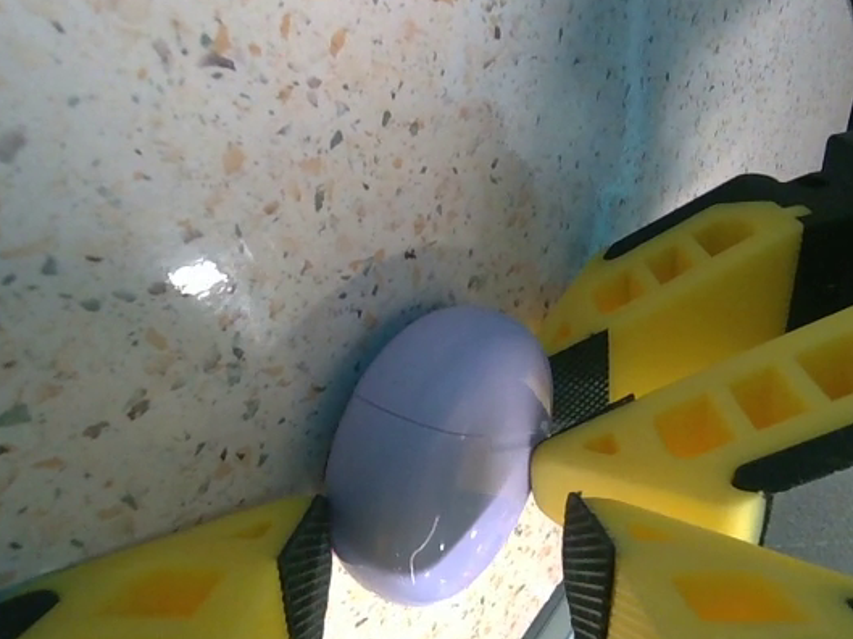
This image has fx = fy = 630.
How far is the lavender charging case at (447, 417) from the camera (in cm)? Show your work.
Physical size ≈ 4.7 cm
Edge pixels: (388, 597), (483, 310)
Size in the image = sqrt((483 - 388)^2 + (597 - 310)^2) = 302 px
Depth = focal length * physical size / size in the image = 630 * 4.7 / 302 = 9.8 cm
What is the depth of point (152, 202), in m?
0.066
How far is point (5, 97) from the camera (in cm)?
5.4
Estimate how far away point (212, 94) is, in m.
0.069
